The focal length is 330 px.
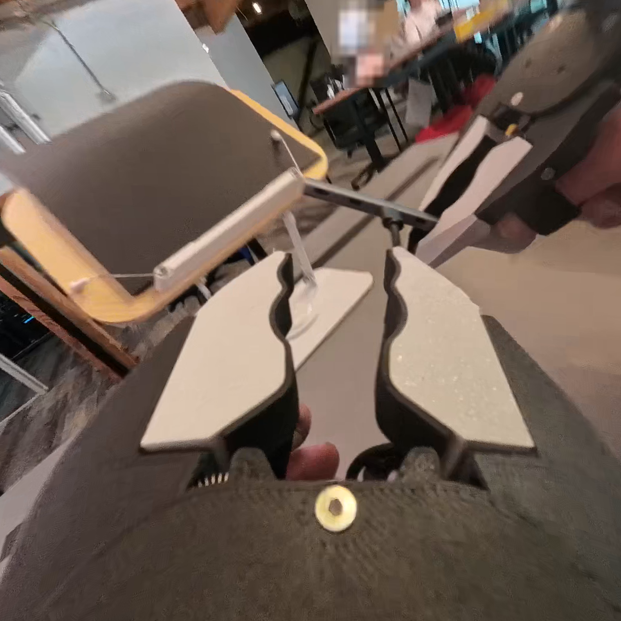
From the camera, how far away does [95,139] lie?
17.83 inches

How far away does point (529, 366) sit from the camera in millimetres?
74

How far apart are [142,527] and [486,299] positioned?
33.8 centimetres

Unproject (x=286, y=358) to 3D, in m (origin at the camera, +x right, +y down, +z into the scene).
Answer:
(-0.005, 0.011, 0.081)

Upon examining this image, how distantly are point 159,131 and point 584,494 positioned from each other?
1.777 feet

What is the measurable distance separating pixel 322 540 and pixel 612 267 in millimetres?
344

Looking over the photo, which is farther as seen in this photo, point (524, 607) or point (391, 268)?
point (391, 268)

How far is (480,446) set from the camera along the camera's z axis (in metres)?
0.061

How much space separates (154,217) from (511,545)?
0.416 metres

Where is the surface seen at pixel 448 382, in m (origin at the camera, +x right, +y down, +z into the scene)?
(0.031, 0.015, 0.072)

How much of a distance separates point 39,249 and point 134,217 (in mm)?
98

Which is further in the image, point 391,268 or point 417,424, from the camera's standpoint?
point 391,268

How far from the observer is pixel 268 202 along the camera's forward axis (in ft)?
1.245

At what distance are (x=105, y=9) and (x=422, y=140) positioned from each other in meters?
3.896

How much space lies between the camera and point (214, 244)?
36.0 centimetres

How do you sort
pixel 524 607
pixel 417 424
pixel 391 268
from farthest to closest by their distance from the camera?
pixel 391 268
pixel 417 424
pixel 524 607

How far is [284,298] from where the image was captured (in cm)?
10.1

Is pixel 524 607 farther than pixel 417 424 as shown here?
No

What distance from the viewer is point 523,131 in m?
0.152

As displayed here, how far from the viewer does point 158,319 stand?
3.494 metres

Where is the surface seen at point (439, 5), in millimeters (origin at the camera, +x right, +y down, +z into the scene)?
(1229, -2898, 2738)

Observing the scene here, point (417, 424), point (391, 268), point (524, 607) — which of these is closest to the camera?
point (524, 607)

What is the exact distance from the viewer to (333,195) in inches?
7.44
